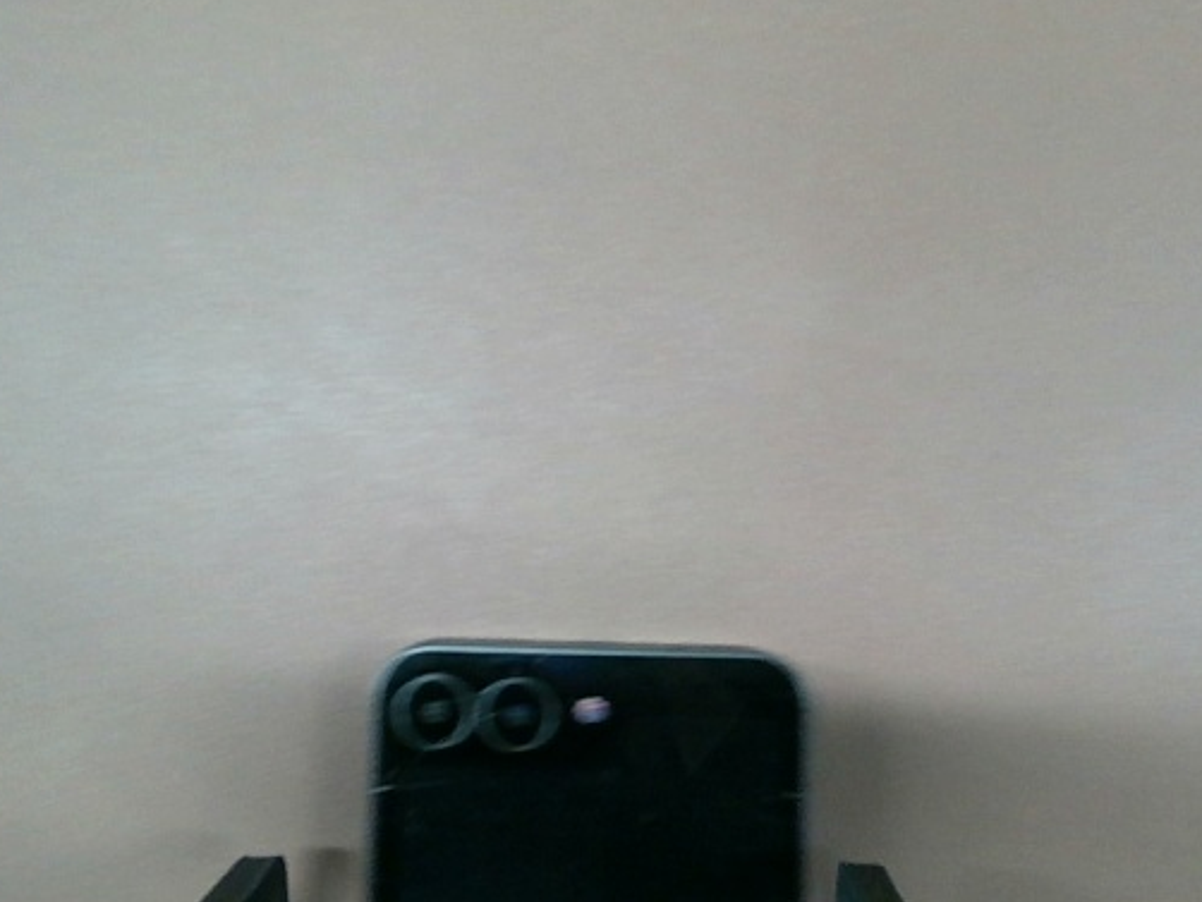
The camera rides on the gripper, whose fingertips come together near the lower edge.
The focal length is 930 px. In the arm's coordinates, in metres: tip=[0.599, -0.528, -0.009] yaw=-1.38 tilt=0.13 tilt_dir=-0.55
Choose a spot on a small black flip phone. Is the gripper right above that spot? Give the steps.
Small black flip phone: pixel (580, 884)
Where the gripper would land: (564, 882)
Error right in the image ≈ 0.002 m
Error up in the image ≈ 0.006 m
Image right, in the arm's axes = (cos(yaw), sin(yaw)) = (cos(-1.38), sin(-1.38)) = (0.190, -0.982)
Image up, in the arm's axes = (-sin(yaw), cos(yaw)) = (0.982, 0.190)
Move = error right × image right + error up × image up = 0.002 × (0.190, -0.982) + 0.006 × (0.982, 0.190) = (0.006, -0.001) m
Target = tip + move = (0.599, -0.528) + (0.006, -0.001) = (0.605, -0.529) m
Distance to move = √(0.006² + (-0.001)²) = 0.006 m
Lined up (within 0.02 m)? 0.006 < 0.02, so yes
